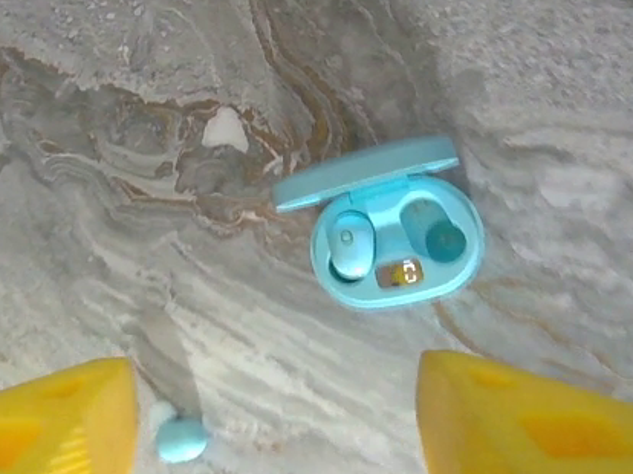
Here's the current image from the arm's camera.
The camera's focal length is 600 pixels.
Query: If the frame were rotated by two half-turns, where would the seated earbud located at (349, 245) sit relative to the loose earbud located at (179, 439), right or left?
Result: Right.
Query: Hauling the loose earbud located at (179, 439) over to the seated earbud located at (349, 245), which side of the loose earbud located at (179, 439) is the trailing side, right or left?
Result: Left.
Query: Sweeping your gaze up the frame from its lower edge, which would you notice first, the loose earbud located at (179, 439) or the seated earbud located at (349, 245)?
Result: The loose earbud.
